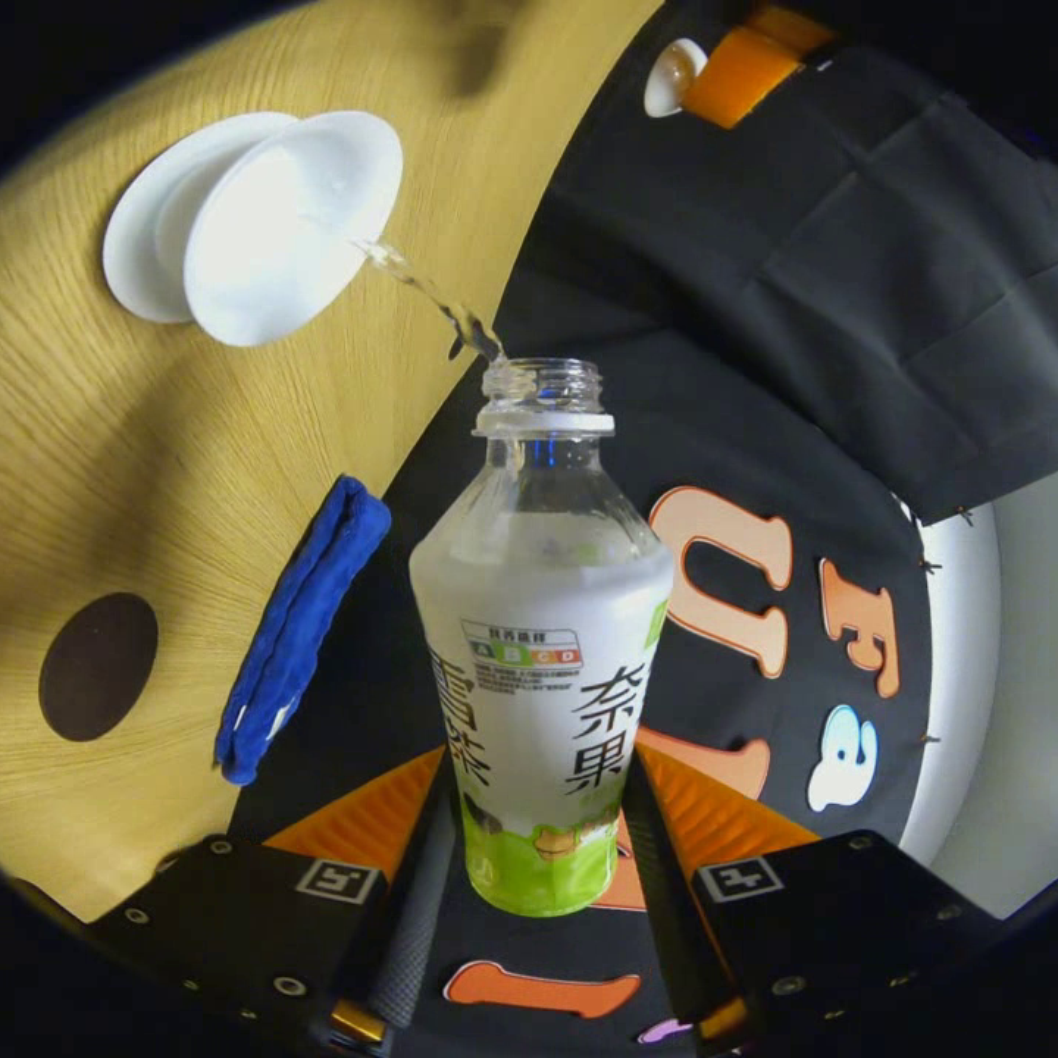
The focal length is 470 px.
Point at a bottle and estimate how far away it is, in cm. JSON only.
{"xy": [541, 567], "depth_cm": 8.1}
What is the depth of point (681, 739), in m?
0.541
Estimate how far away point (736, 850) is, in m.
0.070
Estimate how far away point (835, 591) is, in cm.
76.6
